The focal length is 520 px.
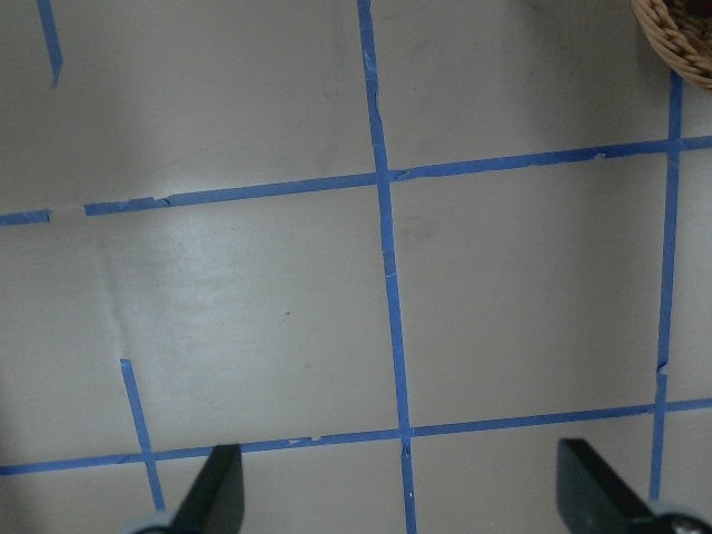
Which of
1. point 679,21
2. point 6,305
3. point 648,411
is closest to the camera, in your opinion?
point 679,21

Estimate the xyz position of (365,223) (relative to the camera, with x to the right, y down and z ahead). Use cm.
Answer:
(0.7, -3.8, 42.9)

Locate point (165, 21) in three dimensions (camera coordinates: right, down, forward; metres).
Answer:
(-0.145, -0.186, 0.388)

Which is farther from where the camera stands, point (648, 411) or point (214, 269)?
point (648, 411)

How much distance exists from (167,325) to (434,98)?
0.294 meters

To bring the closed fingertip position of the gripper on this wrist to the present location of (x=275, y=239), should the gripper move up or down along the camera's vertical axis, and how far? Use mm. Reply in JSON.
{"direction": "up", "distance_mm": 82}

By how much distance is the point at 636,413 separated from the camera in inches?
18.72

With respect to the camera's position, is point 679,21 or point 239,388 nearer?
point 679,21

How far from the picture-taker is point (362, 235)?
431 mm

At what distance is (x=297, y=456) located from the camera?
48.6 cm

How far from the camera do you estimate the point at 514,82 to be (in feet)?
1.312

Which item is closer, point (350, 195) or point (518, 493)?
point (350, 195)

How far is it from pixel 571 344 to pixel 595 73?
0.225 meters

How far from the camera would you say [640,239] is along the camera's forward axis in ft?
1.419

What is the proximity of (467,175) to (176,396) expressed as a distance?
32.2 centimetres

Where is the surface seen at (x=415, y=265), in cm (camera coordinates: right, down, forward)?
(4.9, -0.3, 43.8)

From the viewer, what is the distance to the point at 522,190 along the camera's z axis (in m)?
0.422

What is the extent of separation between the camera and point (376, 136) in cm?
41.0

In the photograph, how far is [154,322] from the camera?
450 millimetres

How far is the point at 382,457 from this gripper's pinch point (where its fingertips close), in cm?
34.8

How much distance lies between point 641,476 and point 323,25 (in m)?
0.496

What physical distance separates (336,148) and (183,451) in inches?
12.31

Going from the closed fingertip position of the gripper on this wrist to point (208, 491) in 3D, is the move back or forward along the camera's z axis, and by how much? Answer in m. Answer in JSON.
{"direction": "back", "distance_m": 0.041}

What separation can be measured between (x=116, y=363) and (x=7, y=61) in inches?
10.16

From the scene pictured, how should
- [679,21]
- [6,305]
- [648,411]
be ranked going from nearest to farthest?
[679,21] → [6,305] → [648,411]

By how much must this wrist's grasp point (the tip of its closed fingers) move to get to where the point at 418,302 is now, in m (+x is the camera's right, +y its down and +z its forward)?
(0.041, -0.029, 0.286)

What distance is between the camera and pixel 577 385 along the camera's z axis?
18.41 inches
